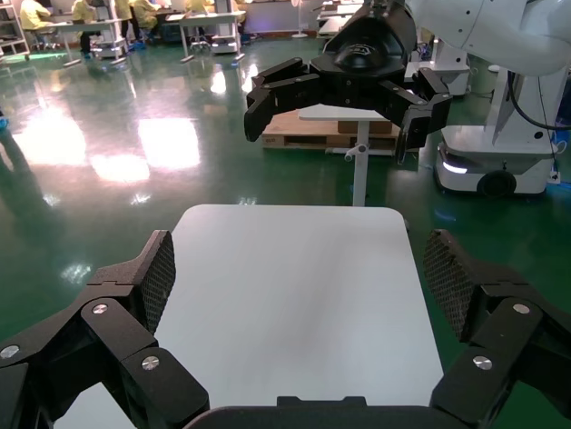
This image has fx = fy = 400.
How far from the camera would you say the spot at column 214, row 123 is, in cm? 387.6
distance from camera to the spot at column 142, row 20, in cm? 623.5
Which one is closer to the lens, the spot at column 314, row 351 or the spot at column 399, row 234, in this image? spot at column 314, row 351
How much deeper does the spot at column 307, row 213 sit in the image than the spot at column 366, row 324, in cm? 30.4
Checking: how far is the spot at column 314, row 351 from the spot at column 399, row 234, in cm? 41.1
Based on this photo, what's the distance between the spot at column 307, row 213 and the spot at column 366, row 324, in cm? 37.6
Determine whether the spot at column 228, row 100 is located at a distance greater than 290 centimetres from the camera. yes
